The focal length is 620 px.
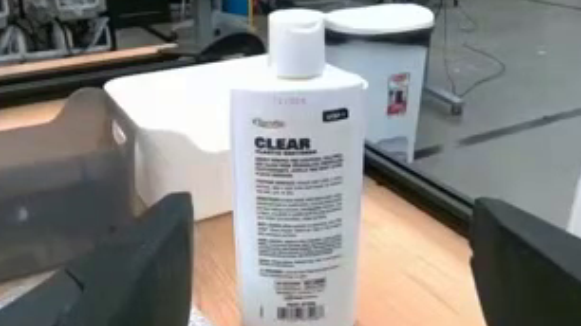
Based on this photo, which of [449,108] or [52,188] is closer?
[52,188]

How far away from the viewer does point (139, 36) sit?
4146mm

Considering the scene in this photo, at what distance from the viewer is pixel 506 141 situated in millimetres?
2797

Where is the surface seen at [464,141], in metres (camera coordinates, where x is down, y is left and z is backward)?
(-0.103, -0.790, -2.799)

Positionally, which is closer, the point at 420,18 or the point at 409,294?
the point at 409,294

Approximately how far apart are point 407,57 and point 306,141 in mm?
2109

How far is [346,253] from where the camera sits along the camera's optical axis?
329 mm

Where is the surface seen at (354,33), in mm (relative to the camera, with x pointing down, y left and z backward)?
(-473, -230, -2199)

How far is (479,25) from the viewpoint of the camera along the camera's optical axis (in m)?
4.826

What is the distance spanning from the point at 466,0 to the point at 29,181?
547.7 cm

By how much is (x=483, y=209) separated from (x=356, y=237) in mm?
234

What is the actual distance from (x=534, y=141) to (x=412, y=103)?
0.741 metres

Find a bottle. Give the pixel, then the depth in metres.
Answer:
(293, 181), 0.303 metres

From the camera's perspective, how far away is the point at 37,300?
67 millimetres

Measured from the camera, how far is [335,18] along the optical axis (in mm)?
2293

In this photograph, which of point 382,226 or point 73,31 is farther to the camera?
point 73,31

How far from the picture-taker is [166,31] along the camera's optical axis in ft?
14.328

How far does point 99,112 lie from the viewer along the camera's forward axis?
502mm
